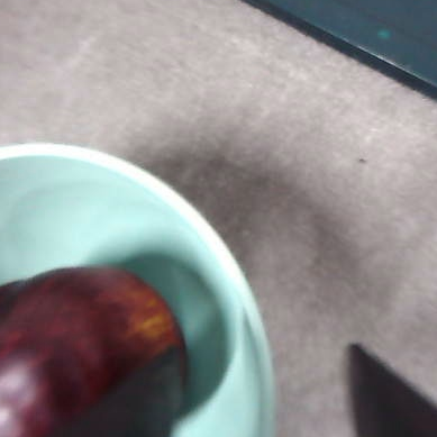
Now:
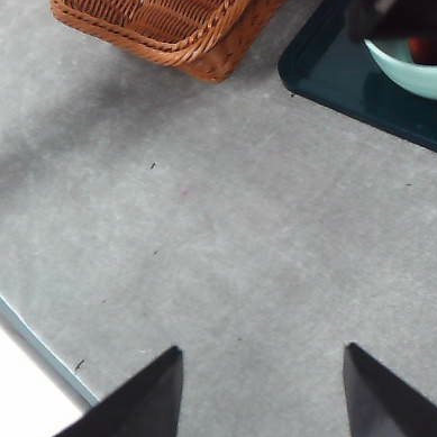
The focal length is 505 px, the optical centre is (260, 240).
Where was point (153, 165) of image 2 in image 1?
out of view
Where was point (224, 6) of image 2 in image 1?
out of view
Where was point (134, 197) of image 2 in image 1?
out of view
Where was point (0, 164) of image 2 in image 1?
out of view
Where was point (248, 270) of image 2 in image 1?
hidden
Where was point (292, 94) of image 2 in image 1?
out of view
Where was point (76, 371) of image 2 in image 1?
out of view
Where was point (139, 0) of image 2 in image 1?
out of view
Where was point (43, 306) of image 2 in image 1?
out of view
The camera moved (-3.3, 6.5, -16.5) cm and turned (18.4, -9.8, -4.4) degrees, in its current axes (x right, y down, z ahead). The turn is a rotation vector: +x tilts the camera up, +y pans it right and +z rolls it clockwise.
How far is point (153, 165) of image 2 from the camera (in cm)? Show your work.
Same point in image 1: out of view, so can't triangulate
Depth by eye ~ 40.0 cm
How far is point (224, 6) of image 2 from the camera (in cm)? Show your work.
Same point in image 1: out of view, so can't triangulate
Depth by eye ~ 35.4 cm
